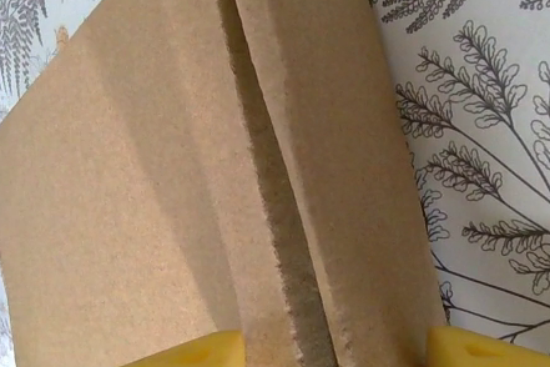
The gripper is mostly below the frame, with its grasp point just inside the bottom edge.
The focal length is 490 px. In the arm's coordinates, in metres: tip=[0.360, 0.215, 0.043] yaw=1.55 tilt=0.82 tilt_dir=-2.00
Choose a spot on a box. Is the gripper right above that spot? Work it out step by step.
Box: pixel (198, 175)
Going straight down, the gripper lands at: (337, 351)
Offset right in the picture ≈ -0.022 m
Offset up in the picture ≈ 0.034 m
Picture right, in the arm's axes = (cos(yaw), sin(yaw)) = (cos(1.55), sin(1.55)) = (0.021, 1.000)
Picture up, in the arm's axes = (-sin(yaw), cos(yaw)) = (-1.000, 0.021)
Move = offset right × picture right + offset up × picture up = -0.022 × (0.021, 1.000) + 0.034 × (-1.000, 0.021) = (-0.034, -0.021) m
Target = tip + move = (0.360, 0.215) + (-0.034, -0.021) = (0.326, 0.194) m
Length of the move = √((-0.034)² + (-0.021)²) = 0.040 m
Lined up (within 0.02 m)? 0.040 ≥ 0.02, so no
